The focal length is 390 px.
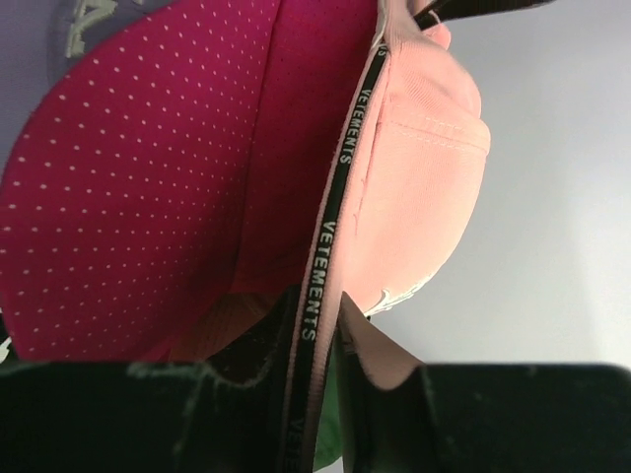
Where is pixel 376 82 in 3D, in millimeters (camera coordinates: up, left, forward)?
(53, -19, 128)

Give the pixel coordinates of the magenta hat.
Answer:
(149, 197)

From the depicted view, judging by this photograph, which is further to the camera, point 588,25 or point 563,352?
point 563,352

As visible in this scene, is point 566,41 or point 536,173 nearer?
point 566,41

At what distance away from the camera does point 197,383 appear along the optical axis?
0.130ft

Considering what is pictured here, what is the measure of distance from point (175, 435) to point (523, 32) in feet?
2.191

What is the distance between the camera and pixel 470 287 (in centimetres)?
70.1

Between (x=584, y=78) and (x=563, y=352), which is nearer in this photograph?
(x=584, y=78)

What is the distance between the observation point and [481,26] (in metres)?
0.555

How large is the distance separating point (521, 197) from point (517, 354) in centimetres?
30.3

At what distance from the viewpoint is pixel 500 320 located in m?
0.705

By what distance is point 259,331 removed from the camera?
99 mm

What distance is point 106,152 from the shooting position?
0.369 ft

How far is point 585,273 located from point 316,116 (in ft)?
2.127

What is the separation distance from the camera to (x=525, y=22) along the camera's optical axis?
1.762ft

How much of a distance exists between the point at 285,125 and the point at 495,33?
0.536 meters

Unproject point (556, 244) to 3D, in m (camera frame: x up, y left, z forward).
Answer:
(-0.007, -0.389, 0.628)

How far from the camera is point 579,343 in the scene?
67.4cm
